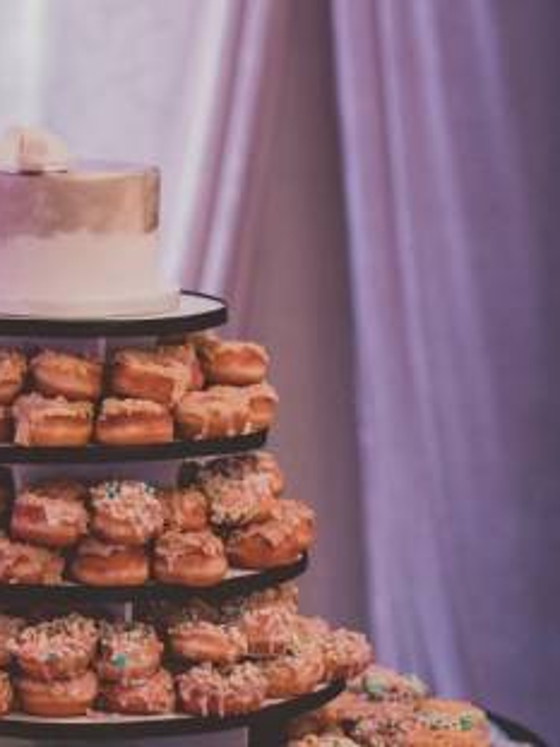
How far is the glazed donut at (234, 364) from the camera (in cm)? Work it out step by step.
Edge pixels: (200, 358), (269, 363)
Real span ≈ 9.7 cm
Span in pixels = √((269 - 200)² + (363 - 358)²) = 69 px
Focal length ≈ 1800 px
Distance from the camera = focal length × real span / span in pixels = 1800 × 9.7 / 69 = 253.0 cm
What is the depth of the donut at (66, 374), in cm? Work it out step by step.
Edge pixels: (29, 368), (102, 381)
Real span ≈ 9.6 cm
Span in pixels = √((102 - 29)² + (381 - 368)²) = 74 px
Distance from the camera = focal length × real span / span in pixels = 1800 × 9.6 / 74 = 233.5 cm
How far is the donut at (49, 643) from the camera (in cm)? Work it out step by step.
Edge pixels: (10, 644), (97, 644)
Real span ≈ 11.1 cm
Span in pixels = 97 - 10 = 87 px
Distance from the camera = focal length × real span / span in pixels = 1800 × 11.1 / 87 = 229.7 cm
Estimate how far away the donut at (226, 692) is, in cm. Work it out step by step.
Edge pixels: (176, 691), (267, 686)
Real span ≈ 11.7 cm
Span in pixels = √((267 - 176)² + (691 - 686)²) = 91 px
Distance from the camera = focal length × real span / span in pixels = 1800 × 11.7 / 91 = 231.4 cm
